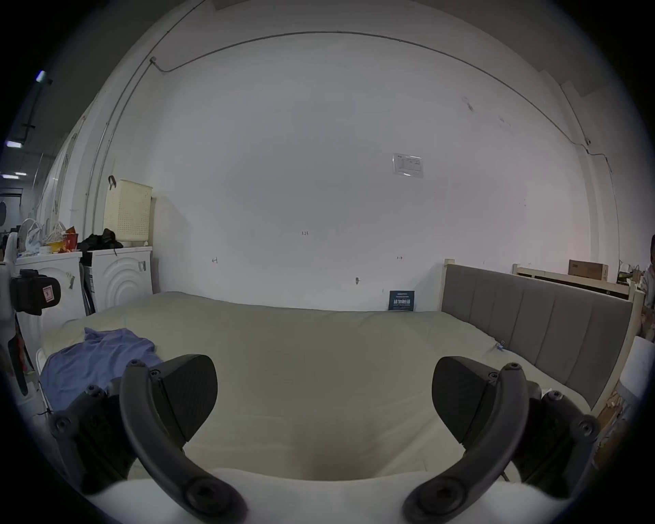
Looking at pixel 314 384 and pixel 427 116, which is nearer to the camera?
pixel 314 384

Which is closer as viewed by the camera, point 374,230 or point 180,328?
point 180,328

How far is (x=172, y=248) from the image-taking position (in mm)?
1192

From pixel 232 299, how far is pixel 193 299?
28.1 centimetres

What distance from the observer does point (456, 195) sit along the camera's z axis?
1146 mm

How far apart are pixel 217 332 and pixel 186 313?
33.1 cm

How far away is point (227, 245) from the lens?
118.6 cm

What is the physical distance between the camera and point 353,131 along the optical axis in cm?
111.5

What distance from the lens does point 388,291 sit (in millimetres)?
1204

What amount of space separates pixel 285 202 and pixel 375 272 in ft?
2.36

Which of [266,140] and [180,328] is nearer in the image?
[180,328]

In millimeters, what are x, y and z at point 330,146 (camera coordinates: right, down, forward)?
(20, -764, 1127)

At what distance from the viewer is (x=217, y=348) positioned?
0.58m

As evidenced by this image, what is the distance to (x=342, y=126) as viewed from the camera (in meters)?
1.11

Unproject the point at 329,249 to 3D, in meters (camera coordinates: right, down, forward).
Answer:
(0.012, -0.077, 1.184)

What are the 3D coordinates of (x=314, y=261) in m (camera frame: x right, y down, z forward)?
(-0.081, -0.004, 1.190)

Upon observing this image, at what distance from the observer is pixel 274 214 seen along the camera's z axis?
3.831 ft

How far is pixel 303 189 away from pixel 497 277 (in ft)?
3.80

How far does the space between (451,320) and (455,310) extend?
0.08 meters

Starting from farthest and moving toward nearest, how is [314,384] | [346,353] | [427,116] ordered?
[427,116]
[346,353]
[314,384]

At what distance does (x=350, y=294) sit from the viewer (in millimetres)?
1205

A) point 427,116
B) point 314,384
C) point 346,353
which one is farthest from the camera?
point 427,116

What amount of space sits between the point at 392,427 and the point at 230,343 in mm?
613
